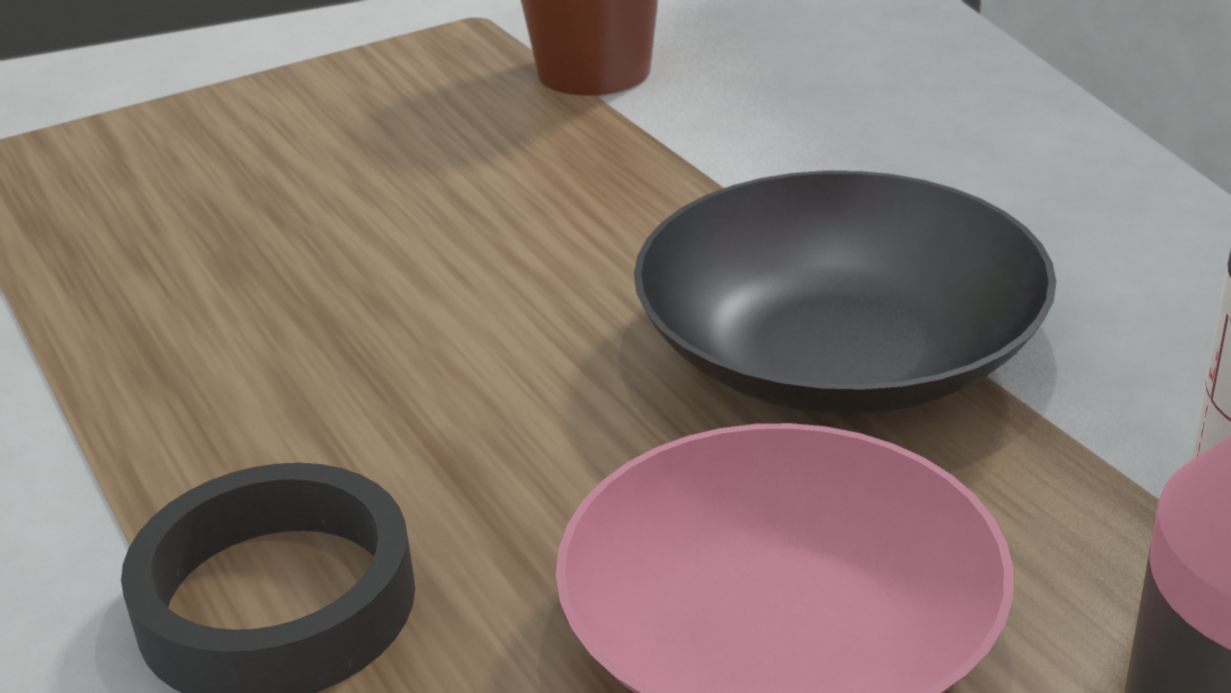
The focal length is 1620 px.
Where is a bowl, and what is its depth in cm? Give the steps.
Pixel: (844, 289)
Endpoints: (636, 292), (1054, 292)
Apparent size = 1054 - 636 = 418 px
Real size ≈ 16.3 cm
Depth = focal length · real size / apparent size = 1620 · 16.3 / 418 = 63.2 cm
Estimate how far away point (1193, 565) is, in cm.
39.2
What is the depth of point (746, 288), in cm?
69.8
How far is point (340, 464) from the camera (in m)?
0.62
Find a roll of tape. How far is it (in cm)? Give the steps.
Pixel: (289, 646)
Endpoints: (121, 577), (414, 577)
Apparent size = 414 - 121 = 293 px
Real size ≈ 9.6 cm
Depth = focal length · real size / apparent size = 1620 · 9.6 / 293 = 53.1 cm
